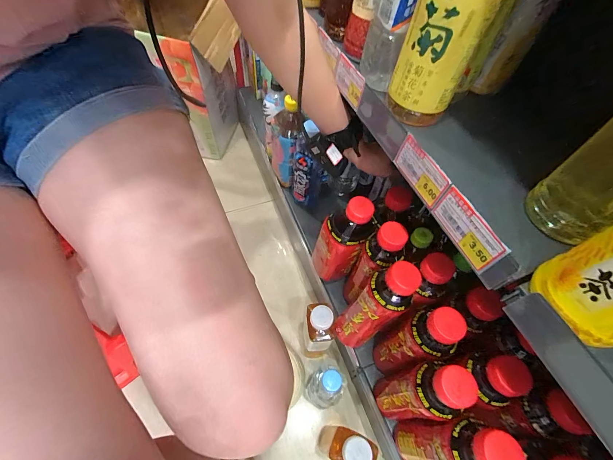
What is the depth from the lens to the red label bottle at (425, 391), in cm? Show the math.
Edges: (373, 391), (478, 391)
Real span parallel to the image plane ≈ 14.2 cm
Span in the image = 478 - 373 = 105 px
Focal length ≈ 290 px
Distance = focal length · real span / span in the image = 290 · 14.2 / 105 = 39.2 cm
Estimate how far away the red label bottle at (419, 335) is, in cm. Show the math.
Edges: (373, 350), (467, 324)
Real span parallel to the image plane ≈ 14.4 cm
Span in the image = √((467 - 373)² + (350 - 324)²) = 98 px
Distance = focal length · real span / span in the image = 290 · 14.4 / 98 = 42.6 cm
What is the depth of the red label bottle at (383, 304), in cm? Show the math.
Edges: (413, 264), (345, 345)
Real span parallel to the image plane ≈ 16.1 cm
Span in the image = √((413 - 345)² + (345 - 264)²) = 106 px
Distance = focal length · real span / span in the image = 290 · 16.1 / 106 = 44.0 cm
